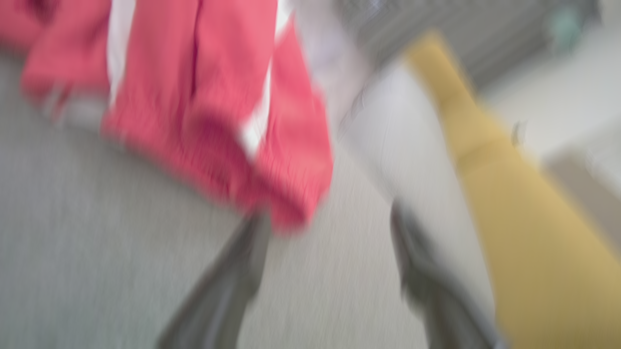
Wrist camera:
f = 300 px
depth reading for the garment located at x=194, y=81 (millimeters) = 168
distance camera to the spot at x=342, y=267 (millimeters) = 244
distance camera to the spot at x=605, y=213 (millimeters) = 1141
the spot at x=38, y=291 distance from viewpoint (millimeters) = 115
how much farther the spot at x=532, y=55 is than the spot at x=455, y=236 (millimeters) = 2354
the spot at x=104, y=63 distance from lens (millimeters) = 150
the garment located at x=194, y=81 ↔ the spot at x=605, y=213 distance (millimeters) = 1645
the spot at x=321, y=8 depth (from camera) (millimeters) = 2735
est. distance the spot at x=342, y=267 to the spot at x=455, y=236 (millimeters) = 576
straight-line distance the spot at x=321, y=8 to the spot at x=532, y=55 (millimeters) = 2296
